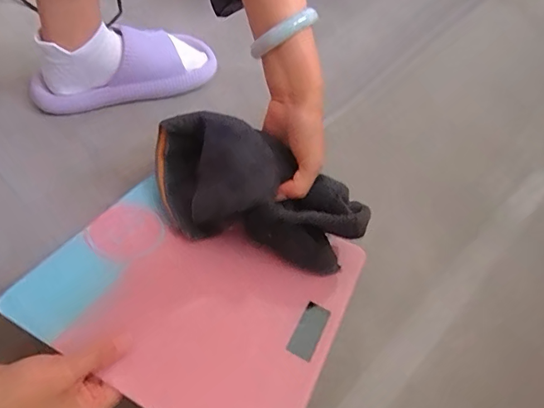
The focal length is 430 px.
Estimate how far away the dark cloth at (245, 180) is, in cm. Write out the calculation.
Opposite edges: (156, 160), (370, 219)
Real size ~ 22.3 cm
Size in pixels = sqrt((370 - 156)**2 + (219 - 160)**2) = 222 px
Distance from the camera = focal length * real size / size in pixels = 430 * 22.3 / 222 = 43.2 cm
